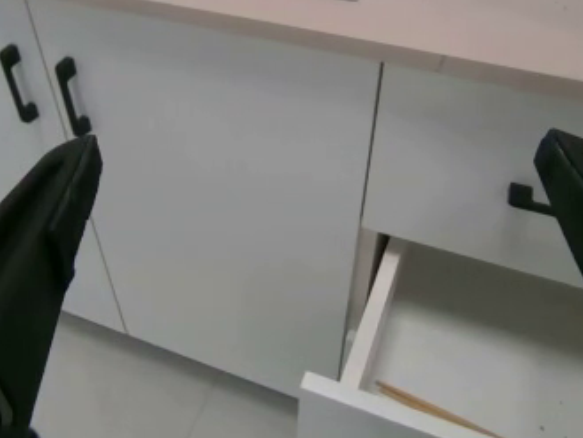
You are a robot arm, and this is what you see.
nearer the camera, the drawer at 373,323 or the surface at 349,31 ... surface at 349,31
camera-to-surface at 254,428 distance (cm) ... 102.1
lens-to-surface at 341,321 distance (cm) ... 78.1
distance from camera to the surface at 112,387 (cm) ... 105.7
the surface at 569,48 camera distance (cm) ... 47.8
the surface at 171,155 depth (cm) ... 68.2
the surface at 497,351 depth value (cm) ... 74.9
